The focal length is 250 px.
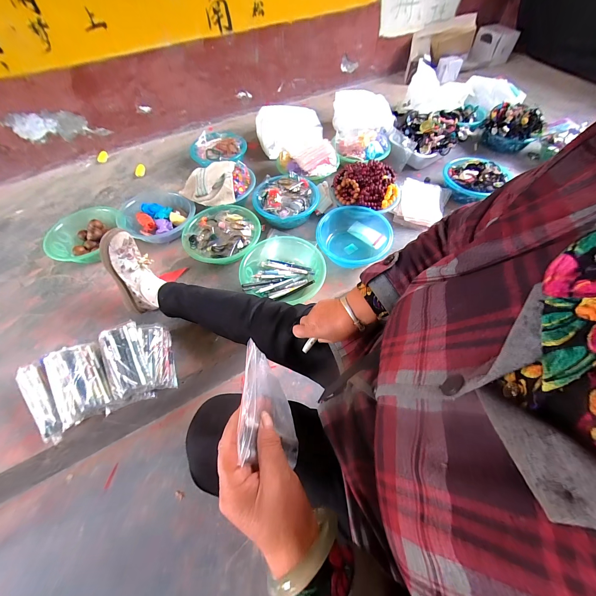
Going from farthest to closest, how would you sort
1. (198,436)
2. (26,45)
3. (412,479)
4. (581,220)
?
(26,45) → (198,436) → (412,479) → (581,220)

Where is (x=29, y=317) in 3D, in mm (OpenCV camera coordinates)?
(-776, 58, 732)

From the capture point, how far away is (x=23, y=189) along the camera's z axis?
1.094m

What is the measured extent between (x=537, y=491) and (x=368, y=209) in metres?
0.804

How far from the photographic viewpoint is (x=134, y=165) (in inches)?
44.19

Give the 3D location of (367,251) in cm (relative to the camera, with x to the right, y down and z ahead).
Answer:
(22.6, -15.0, 82.0)

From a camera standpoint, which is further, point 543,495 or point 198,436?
point 198,436

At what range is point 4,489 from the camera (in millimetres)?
603

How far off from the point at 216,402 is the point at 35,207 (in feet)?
4.042

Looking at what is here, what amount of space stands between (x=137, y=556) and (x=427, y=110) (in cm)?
196.5

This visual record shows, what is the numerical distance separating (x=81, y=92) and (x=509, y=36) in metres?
2.352

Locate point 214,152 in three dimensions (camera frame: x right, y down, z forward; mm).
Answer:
(-338, -589, 1022)

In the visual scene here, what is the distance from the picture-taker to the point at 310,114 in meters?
1.226

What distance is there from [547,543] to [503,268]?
149mm

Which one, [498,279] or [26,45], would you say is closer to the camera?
[498,279]

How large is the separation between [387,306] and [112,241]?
2.011 feet

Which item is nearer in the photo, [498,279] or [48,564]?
[498,279]

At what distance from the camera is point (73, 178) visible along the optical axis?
112.5 cm

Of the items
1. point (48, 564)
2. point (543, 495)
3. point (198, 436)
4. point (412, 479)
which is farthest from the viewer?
point (48, 564)

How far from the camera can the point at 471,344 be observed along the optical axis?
18.3cm

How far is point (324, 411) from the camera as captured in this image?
356mm

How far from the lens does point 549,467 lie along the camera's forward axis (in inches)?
4.62

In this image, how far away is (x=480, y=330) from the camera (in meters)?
0.180
